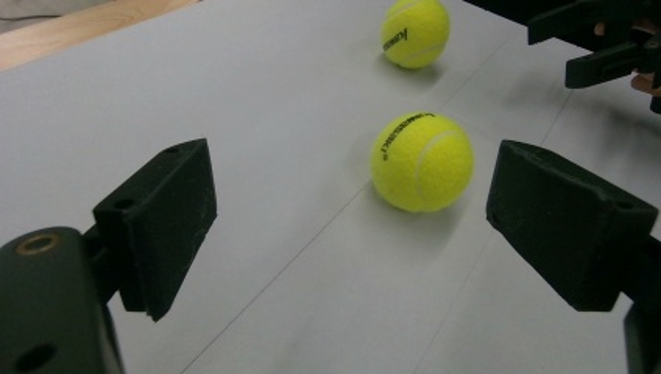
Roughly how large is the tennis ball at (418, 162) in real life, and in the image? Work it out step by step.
True size ≈ 6.2 cm
Opposite edges: (371, 162), (473, 162)
Size in the image = 473 − 371 = 102 px
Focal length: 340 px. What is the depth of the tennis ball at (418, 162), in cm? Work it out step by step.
Depth = focal length × true size ÷ size in the image = 340 × 6.2 ÷ 102 = 20.7 cm
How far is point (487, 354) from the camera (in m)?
0.188
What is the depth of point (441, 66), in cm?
36.7
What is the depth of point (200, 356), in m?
0.170
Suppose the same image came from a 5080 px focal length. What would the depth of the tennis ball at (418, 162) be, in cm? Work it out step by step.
Depth = focal length × true size ÷ size in the image = 5080 × 6.2 ÷ 102 = 308.8 cm
